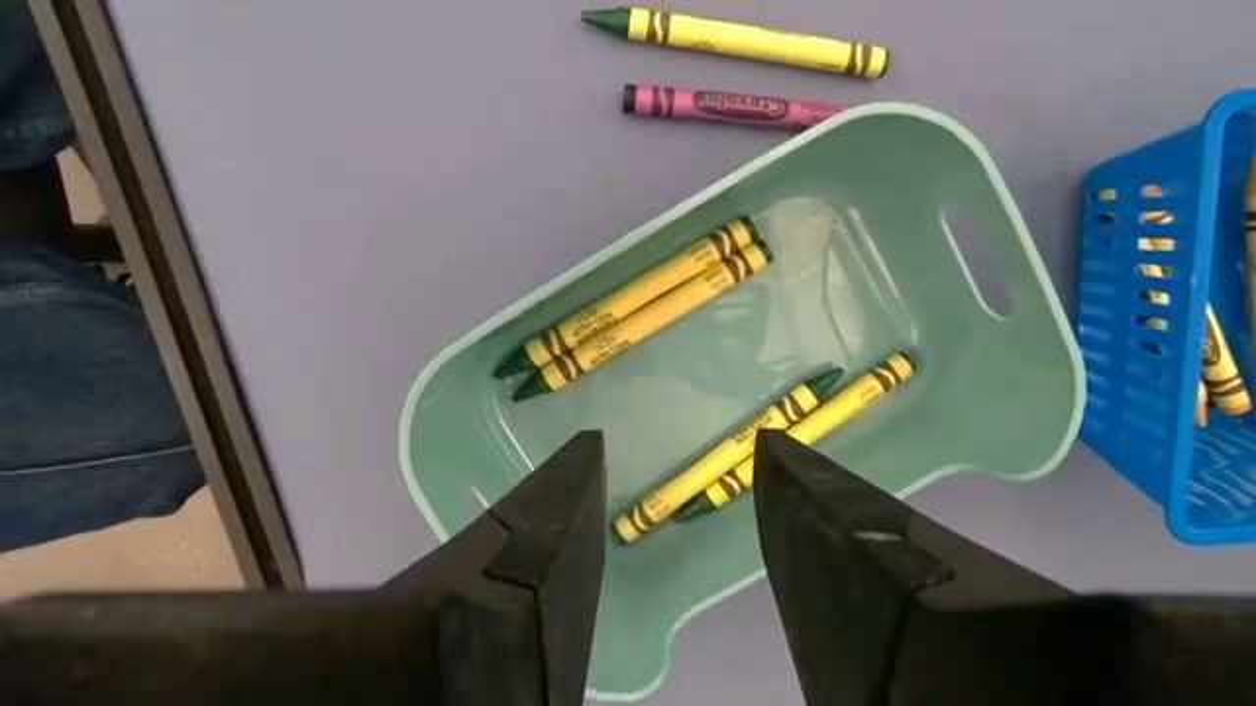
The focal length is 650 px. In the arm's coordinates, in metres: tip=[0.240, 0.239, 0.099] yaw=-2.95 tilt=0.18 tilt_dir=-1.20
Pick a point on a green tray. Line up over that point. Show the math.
Green tray: at (984, 373)
Going straight down, the gripper lands at: (670, 349)
Error right in the image ≈ 0.089 m
Error up in the image ≈ -0.002 m
Image right, in the arm's axes = (cos(yaw), sin(yaw)) = (cos(-2.95), sin(-2.95)) = (-0.982, -0.190)
Image up, in the arm's axes = (-sin(yaw), cos(yaw)) = (0.190, -0.982)
Move = error right * image right + error up * image up = 0.089 * (-0.982, -0.190) + (-0.002) * (0.190, -0.982) = (-0.088, -0.015) m
Target = tip + move = (0.240, 0.239) + (-0.088, -0.015) = (0.152, 0.224) m
Length of the move = sqrt((-0.088)^2 + (-0.015)^2) = 0.089 m
Lined up before moving (within 0.02 m)? 0.089 >= 0.02, so no
